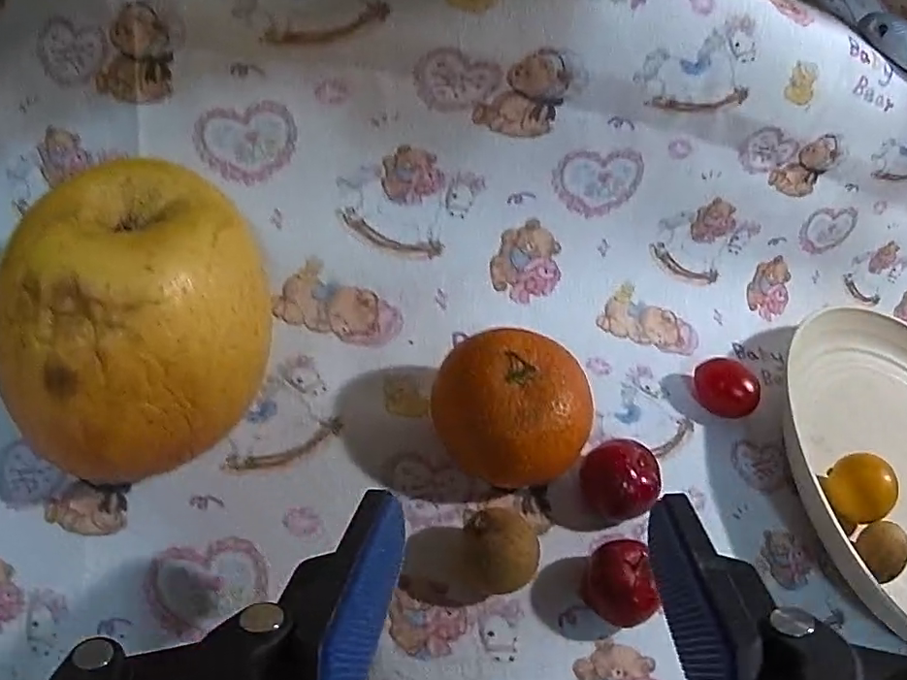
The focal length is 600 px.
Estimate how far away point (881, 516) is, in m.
0.19
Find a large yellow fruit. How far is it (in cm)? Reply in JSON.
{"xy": [133, 292], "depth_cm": 11.2}
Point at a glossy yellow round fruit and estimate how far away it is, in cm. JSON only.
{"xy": [860, 484], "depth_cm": 19.6}
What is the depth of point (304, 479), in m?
0.17
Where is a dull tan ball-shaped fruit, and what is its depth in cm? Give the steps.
Location: (500, 541)
Edges: (469, 556), (538, 541)
Size in pixels = sqrt((538 - 469)**2 + (556 - 541)**2) = 71 px
True size ~ 1.9 cm
Distance from the camera = focal length * true size / size in pixels = 600 * 1.9 / 71 = 16.1 cm
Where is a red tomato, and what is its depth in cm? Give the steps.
Location: (726, 388)
Edges: (727, 358), (727, 418)
Size in pixels = 418 - 358 = 60 px
True size ~ 2.4 cm
Distance from the camera = focal length * true size / size in pixels = 600 * 2.4 / 60 = 24.0 cm
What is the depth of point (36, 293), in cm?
10.2
